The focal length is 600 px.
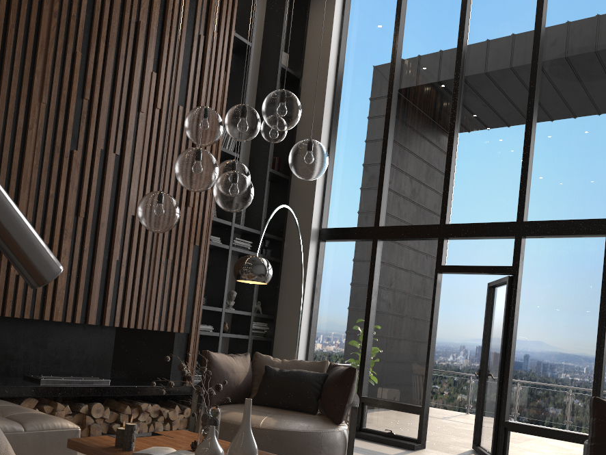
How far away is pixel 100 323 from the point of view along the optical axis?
553cm

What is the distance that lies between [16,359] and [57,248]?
1.13 meters

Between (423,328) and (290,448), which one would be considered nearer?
(290,448)

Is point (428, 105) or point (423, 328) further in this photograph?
point (428, 105)

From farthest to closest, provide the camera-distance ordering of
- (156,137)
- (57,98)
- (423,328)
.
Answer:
(423,328), (156,137), (57,98)

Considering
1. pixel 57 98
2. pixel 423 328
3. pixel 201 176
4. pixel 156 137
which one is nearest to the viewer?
pixel 201 176

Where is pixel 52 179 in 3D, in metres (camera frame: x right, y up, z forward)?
(-2.15, 0.40, 5.23)

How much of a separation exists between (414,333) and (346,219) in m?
1.76

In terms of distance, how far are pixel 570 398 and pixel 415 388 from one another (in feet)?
5.47

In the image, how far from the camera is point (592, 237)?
19.3ft

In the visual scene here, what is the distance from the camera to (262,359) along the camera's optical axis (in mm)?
5819

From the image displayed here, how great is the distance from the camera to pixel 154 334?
621cm

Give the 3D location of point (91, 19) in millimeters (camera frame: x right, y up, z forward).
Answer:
(-1889, 1833, 5669)

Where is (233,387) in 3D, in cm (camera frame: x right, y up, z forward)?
(-63, -145, 530)

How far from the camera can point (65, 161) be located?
17.5ft

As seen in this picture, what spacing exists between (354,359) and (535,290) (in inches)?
90.2

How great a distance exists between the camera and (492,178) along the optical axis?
6.66 m

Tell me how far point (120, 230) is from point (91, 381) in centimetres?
145

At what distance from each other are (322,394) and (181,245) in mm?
2236

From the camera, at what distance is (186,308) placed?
20.7ft

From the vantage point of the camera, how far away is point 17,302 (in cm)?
491

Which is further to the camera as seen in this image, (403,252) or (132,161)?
(403,252)

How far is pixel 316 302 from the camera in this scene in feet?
25.2
